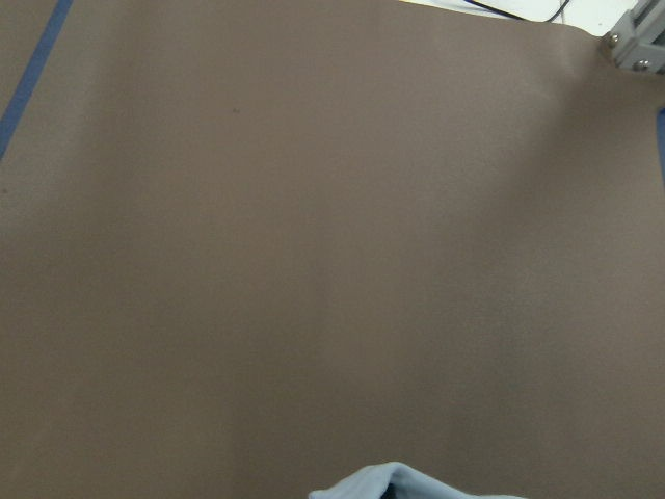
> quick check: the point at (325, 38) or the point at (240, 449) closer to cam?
The point at (240, 449)
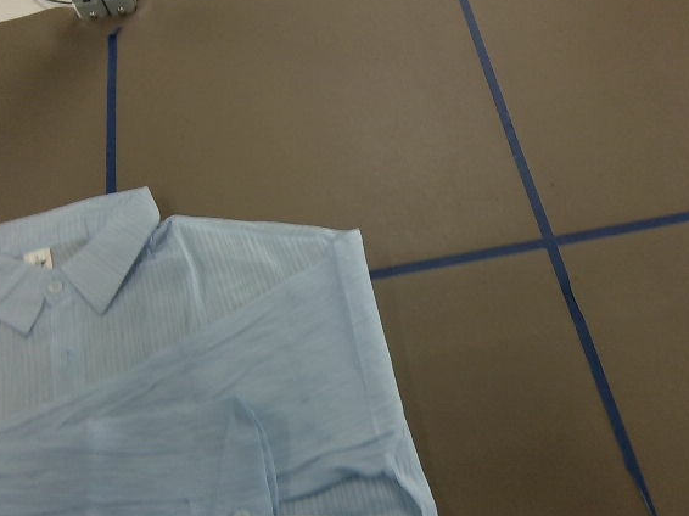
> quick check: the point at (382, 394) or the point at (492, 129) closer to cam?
The point at (382, 394)
